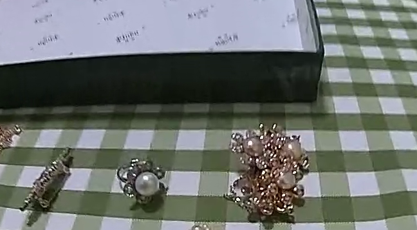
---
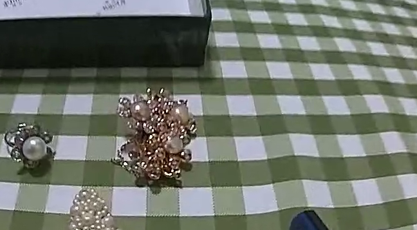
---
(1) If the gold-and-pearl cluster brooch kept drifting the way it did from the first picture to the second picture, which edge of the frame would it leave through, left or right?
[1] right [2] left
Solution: [2]
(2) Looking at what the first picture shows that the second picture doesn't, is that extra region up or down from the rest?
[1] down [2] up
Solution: [2]
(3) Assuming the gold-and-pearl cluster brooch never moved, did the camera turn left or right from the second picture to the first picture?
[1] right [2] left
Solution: [2]
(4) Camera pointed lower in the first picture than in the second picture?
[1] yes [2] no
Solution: [2]
